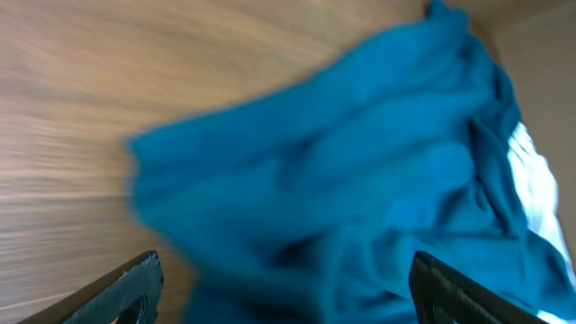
Operator: If I'm looking through this camera, how far away is the spot at pixel (17, 149), in inches?
Robot: Around 5.6 inches.
Operator: If I'm looking through this camera, how far away is the spot at pixel (348, 239), in inches?
Robot: Around 9.3 inches.
Operator: If I'm looking through this camera, how far away is the spot at pixel (76, 150), in inches?
Robot: Around 6.1 inches.
Operator: If I'm looking through this camera, how far away is the spot at pixel (61, 273), in inches?
Robot: Around 5.5 inches.
